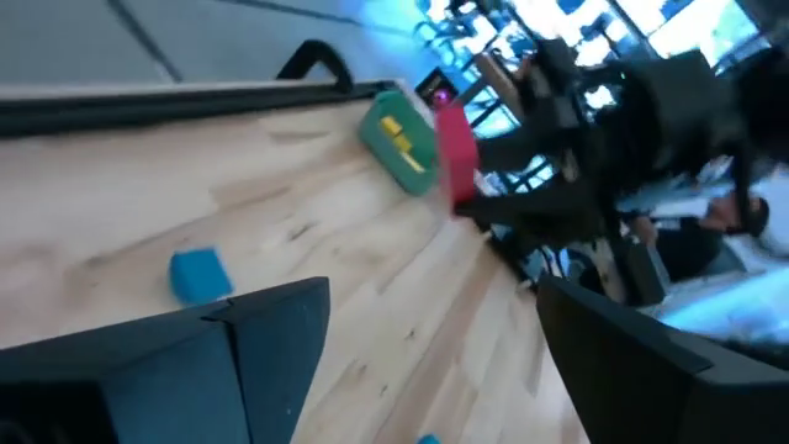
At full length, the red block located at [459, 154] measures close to 5.3 cm.
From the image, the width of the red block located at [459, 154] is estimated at 1.8 cm.
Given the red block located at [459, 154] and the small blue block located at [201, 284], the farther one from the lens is the small blue block.
